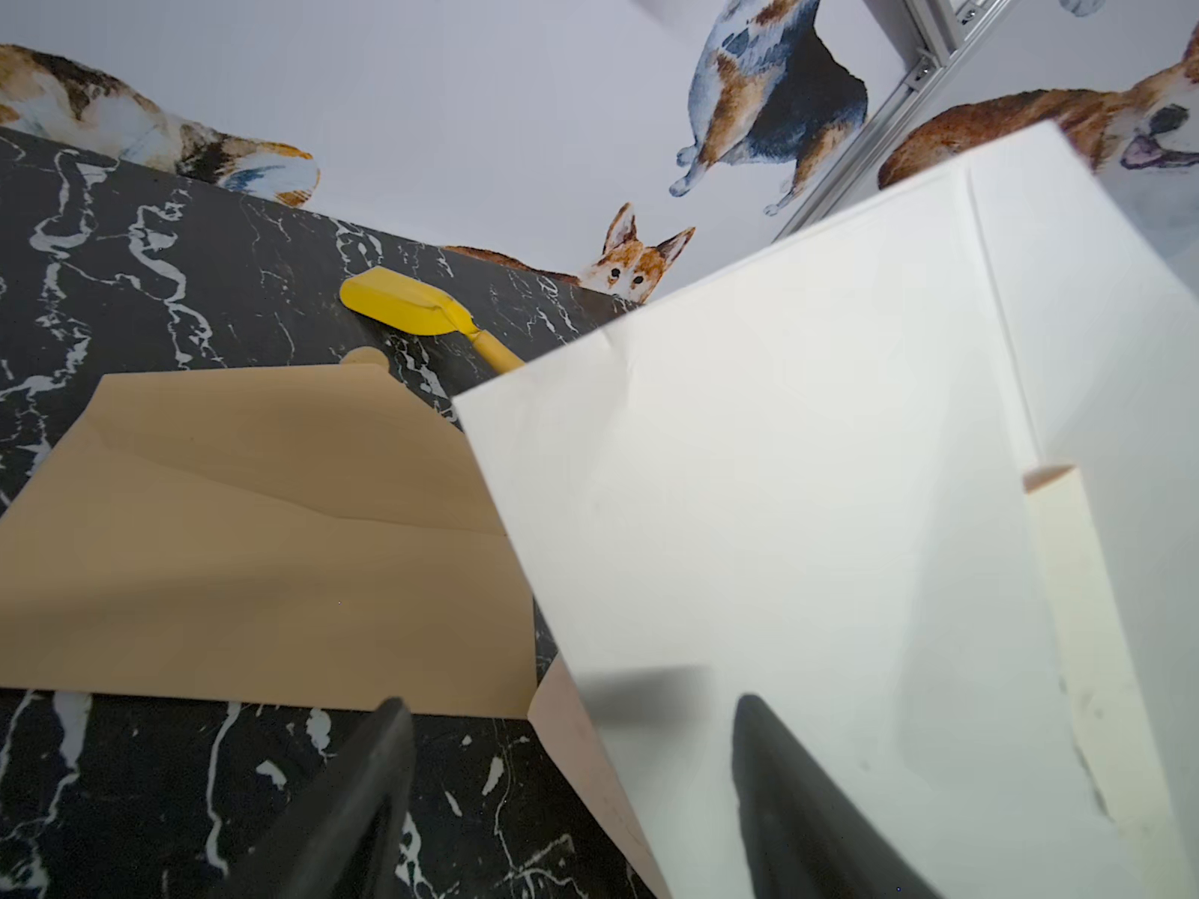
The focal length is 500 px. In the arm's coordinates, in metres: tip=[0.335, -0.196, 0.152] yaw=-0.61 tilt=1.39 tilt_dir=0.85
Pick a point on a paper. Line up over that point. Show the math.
Paper: at (763, 444)
Where the gripper would land: (575, 723)
Offset right in the image ≈ 0.011 m
Offset up in the image ≈ 0.033 m
Image right, in the arm's axes = (cos(yaw), sin(yaw)) = (cos(-0.61), sin(-0.61)) = (0.820, -0.573)
Image up, in the arm's axes = (-sin(yaw), cos(yaw)) = (0.573, 0.820)
Move = offset right × image right + offset up × image up = 0.011 × (0.820, -0.573) + 0.033 × (0.573, 0.820) = (0.028, 0.021) m
New position = tip + move = (0.335, -0.196) + (0.028, 0.021) = (0.363, -0.175) m
Length of the move = √(0.028² + 0.021²) = 0.035 m
Lined up before the move (within 0.02 m)? 0.035 ≥ 0.02, so no
